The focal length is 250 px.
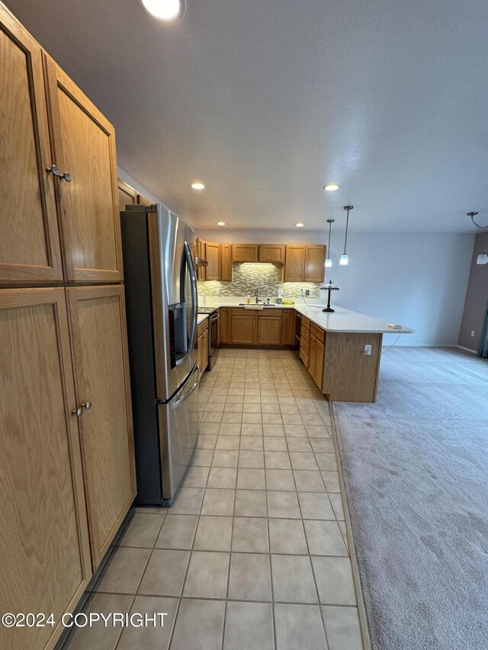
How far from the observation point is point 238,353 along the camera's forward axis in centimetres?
510

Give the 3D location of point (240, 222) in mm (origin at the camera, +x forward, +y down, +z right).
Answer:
(4852, -1984, -67)

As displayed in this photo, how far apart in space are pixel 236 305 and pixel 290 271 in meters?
1.40

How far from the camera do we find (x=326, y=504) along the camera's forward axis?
5.29 feet

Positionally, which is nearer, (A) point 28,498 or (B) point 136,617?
(A) point 28,498

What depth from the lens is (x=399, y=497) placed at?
1649 millimetres

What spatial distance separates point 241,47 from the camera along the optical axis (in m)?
1.15

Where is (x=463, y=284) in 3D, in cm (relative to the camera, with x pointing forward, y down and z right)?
(555, -90, 487)

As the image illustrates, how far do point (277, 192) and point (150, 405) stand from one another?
2.84 meters

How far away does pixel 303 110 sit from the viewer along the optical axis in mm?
1574

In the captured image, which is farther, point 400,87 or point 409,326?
point 409,326

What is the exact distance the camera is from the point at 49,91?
0.80m

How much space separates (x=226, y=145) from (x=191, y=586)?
279 centimetres

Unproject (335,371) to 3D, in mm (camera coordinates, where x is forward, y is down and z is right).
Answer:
(2936, 547, 1080)

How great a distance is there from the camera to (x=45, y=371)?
813 millimetres

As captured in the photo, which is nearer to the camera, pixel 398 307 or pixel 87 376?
pixel 87 376

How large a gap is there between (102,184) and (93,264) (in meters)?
0.38

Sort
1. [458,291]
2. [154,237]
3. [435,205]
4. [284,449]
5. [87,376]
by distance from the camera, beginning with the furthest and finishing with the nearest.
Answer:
[458,291]
[435,205]
[284,449]
[154,237]
[87,376]

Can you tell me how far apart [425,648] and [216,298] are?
5.34 m

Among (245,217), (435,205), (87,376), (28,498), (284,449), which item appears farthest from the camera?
(245,217)

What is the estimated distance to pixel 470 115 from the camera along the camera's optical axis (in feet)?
5.30

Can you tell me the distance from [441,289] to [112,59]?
673cm

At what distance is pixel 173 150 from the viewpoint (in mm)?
2113
